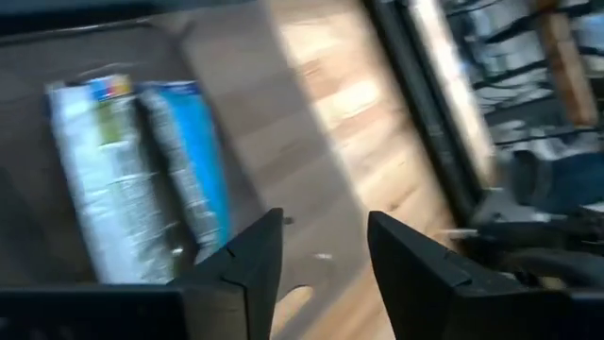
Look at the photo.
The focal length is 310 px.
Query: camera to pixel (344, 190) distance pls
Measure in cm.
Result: I'd say 27.9 centimeters.
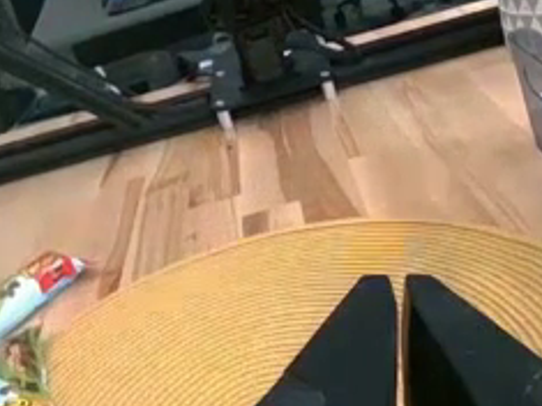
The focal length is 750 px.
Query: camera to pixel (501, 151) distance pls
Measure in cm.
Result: I'd say 52.3 centimeters.
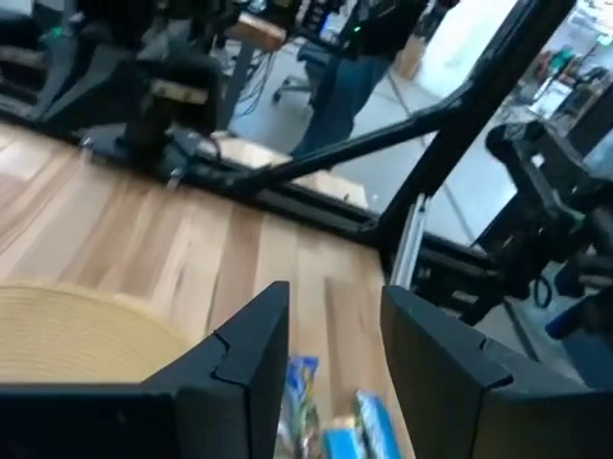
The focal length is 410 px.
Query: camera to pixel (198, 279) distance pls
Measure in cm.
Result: I'd say 44.1 centimeters.
